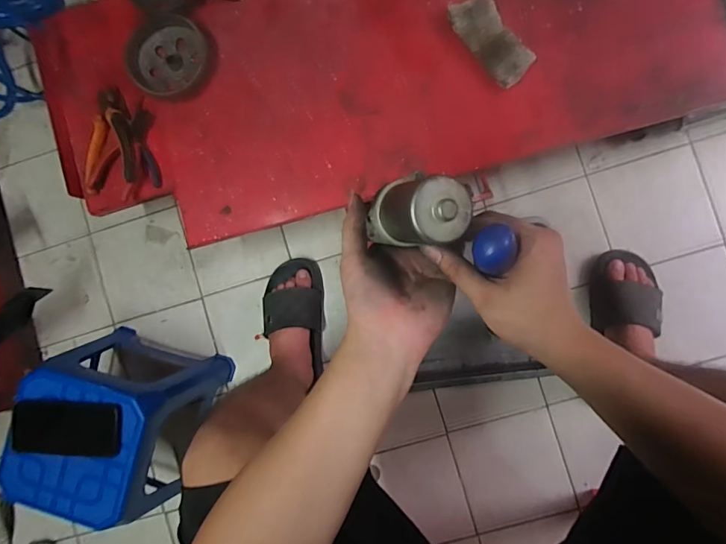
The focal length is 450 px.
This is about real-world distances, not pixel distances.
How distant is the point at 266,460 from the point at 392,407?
10.3cm

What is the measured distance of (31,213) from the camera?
992 mm

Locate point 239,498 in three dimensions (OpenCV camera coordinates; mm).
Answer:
(-91, 167, 334)

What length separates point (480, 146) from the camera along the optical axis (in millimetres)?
717

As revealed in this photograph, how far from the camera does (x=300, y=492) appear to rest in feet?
1.050

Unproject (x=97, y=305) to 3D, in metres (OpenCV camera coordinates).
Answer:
(-0.579, 0.072, 0.990)

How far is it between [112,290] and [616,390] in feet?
3.257

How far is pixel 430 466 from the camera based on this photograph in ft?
2.956

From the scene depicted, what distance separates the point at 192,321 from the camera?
961 millimetres

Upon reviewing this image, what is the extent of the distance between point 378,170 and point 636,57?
0.414m

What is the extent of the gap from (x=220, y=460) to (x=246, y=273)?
59.7 cm

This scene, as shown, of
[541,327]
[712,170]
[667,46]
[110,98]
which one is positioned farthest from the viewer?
[712,170]

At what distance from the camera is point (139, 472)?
0.715 m

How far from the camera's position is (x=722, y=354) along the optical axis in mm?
861

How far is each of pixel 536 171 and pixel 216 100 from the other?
61.4 cm

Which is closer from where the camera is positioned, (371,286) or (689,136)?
(371,286)

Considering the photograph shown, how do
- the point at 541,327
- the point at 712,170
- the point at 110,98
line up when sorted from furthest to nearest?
the point at 712,170, the point at 110,98, the point at 541,327

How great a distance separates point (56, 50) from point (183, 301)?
50.1 cm

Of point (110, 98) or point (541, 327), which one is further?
point (110, 98)

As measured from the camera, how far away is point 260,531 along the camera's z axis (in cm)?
31.5

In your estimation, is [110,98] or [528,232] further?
[110,98]

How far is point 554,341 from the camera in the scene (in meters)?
0.329

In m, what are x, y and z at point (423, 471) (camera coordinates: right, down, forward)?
(0.120, 0.398, 0.900)
